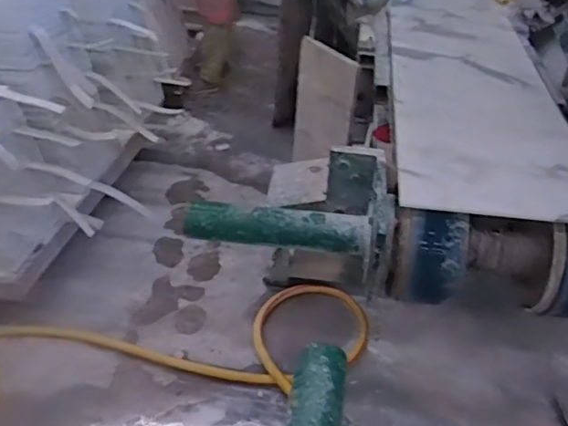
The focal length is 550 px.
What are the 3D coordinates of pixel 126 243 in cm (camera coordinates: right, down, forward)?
(-54.9, 10.7, 200.8)

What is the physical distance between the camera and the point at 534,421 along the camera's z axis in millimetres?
1548

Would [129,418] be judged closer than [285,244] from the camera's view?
No

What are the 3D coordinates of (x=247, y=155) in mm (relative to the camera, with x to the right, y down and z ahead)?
(-167, -268, 2613)

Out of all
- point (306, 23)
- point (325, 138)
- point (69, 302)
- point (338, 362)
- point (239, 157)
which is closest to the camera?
point (338, 362)

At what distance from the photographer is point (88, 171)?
6.525 feet

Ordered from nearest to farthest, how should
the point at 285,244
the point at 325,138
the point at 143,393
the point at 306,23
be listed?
the point at 285,244, the point at 143,393, the point at 325,138, the point at 306,23

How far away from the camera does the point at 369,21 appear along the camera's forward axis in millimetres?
2138

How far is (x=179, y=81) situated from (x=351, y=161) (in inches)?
62.14

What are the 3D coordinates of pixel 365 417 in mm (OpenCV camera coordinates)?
(234, 584, 1539)

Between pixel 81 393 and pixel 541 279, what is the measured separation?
49.39 inches

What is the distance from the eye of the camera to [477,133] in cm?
148.5

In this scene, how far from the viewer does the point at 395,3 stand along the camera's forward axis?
2.064 meters

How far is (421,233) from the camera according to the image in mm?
1092

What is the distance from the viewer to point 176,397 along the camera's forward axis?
5.210 ft

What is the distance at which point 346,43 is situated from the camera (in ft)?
7.589

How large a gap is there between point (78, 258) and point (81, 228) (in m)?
0.155

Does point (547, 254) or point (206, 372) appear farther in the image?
point (206, 372)

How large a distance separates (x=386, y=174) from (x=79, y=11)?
4.062 feet

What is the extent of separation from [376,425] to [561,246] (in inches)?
30.23

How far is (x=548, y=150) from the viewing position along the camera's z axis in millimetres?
1297

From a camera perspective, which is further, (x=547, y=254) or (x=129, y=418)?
(x=129, y=418)

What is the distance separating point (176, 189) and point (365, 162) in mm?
1317
